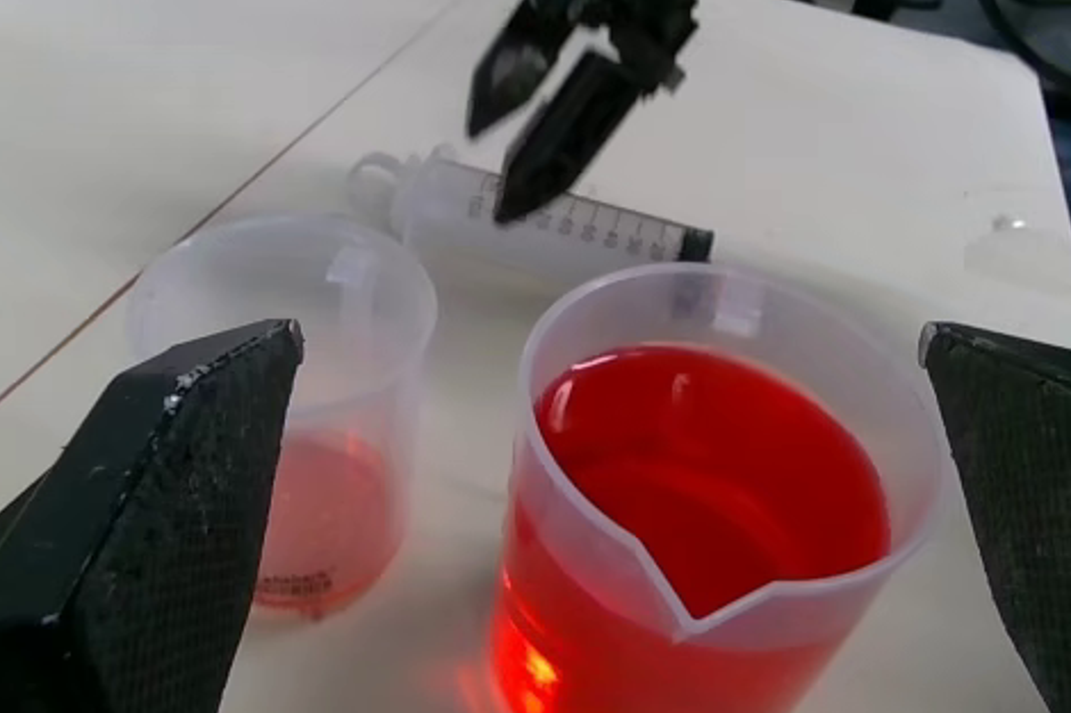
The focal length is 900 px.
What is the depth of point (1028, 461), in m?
0.080
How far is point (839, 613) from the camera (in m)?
0.165
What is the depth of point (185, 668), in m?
0.069
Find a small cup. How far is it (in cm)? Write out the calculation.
Pixel: (356, 292)
Opposite edges: (236, 223), (397, 551)
Span in pixels = √((397 - 236)² + (551 - 223)²) = 365 px
Physical span ≈ 10.3 cm
Distance = focal length · physical span / span in pixels = 900 · 10.3 / 365 = 25.4 cm
